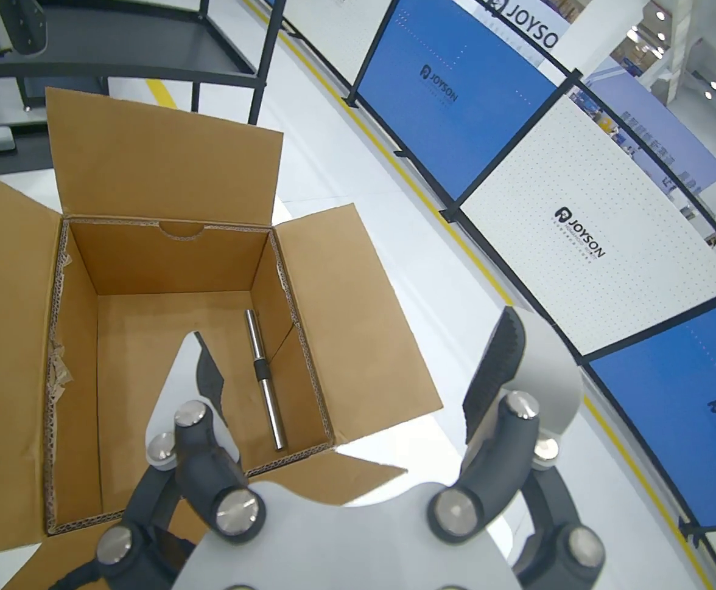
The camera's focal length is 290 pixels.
Prompt: Depth of the spot at <414, 241> from the viewer?
Response: 1.98 metres

Prompt: From the camera, how far is the spot at <83, 354>?
Response: 0.32 metres

Prompt: The spot at <284, 391> — depth?
Response: 0.40 metres

Prompt: Nearer to camera: the spot at <298, 179>, or the spot at <500, 166>?
Response: The spot at <298, 179>

